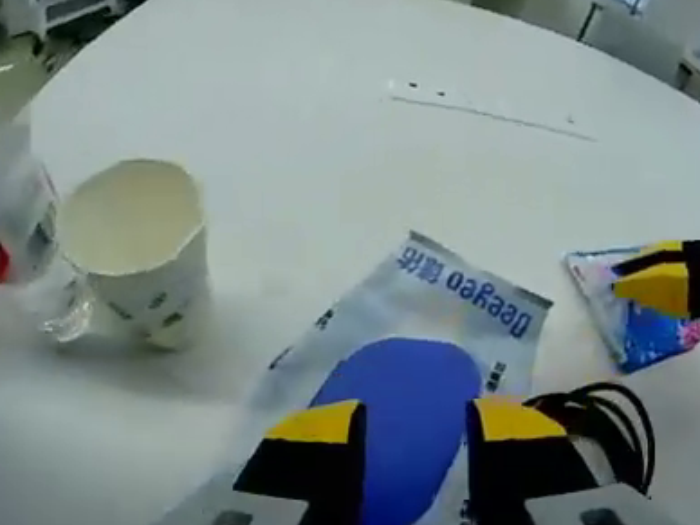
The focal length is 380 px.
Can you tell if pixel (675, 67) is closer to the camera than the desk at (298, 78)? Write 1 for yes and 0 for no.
0

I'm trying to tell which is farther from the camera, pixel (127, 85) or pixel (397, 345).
Pixel (127, 85).

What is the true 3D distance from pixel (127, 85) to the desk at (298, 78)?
About 20.0 cm.

